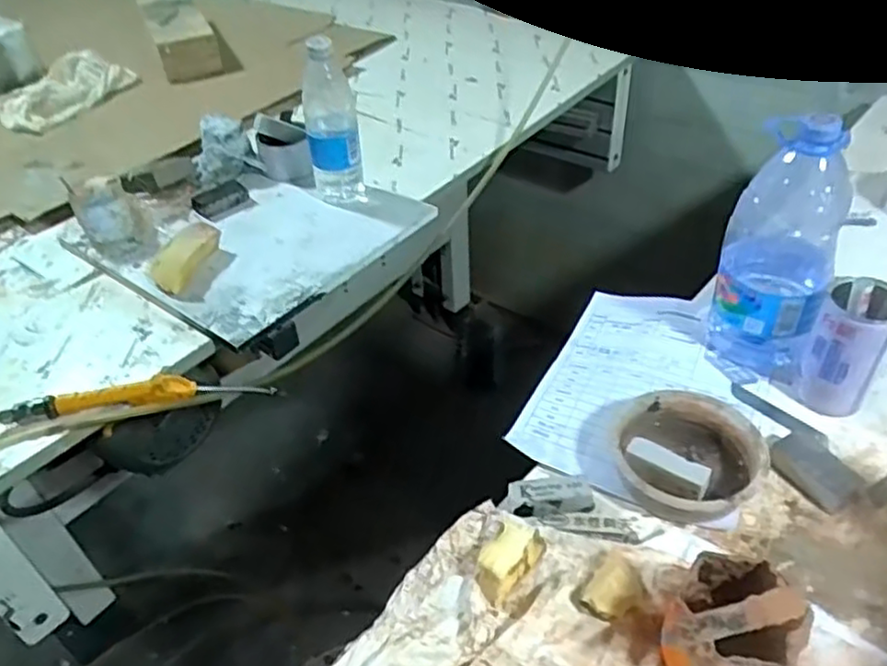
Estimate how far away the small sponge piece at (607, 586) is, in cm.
51.5
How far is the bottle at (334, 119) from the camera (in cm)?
88.7
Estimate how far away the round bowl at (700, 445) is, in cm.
61.1
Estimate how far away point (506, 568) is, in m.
0.522
